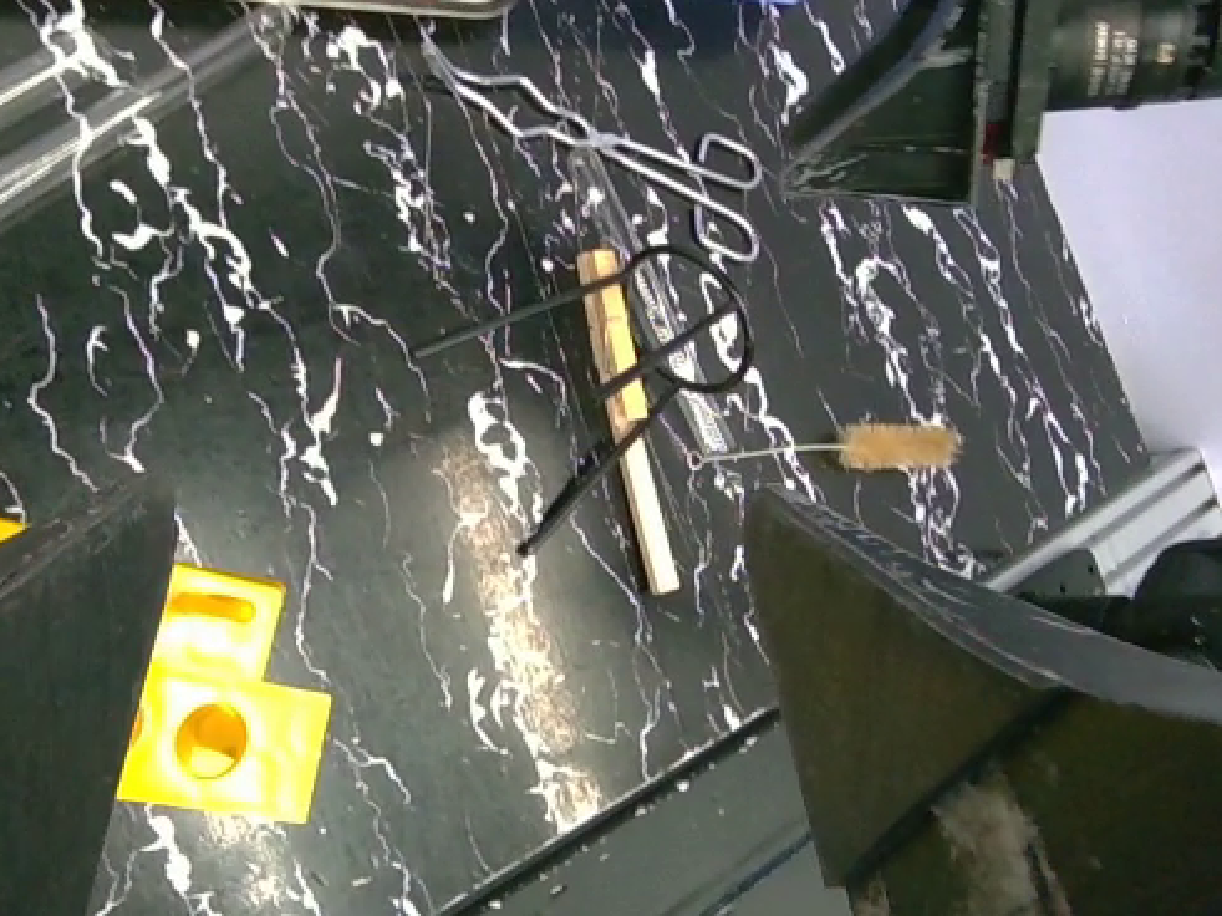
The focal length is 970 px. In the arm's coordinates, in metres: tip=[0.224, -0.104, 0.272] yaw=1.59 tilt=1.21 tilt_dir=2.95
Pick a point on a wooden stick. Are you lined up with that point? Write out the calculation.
Wooden stick: at (606, 307)
Where the gripper would land if lowered straight down: (134, 590)
Error right in the picture ≈ 0.213 m
Error up in the picture ≈ 0.149 m
Picture right, in the arm's axes = (cos(yaw), sin(yaw)) = (cos(1.59), sin(1.59)) = (-0.019, 1.000)
Picture up, in the arm's axes = (-sin(yaw), cos(yaw)) = (-1.000, -0.019)
Move = error right × picture right + error up × picture up = 0.213 × (-0.019, 1.000) + 0.149 × (-1.000, -0.019) = (-0.153, 0.210) m
Target = tip + move = (0.224, -0.104) + (-0.153, 0.210) = (0.071, 0.106) m
Distance to move = √((-0.153)² + 0.210²) = 0.260 m
Lined up (within 0.02 m)? 0.260 ≥ 0.02, so no
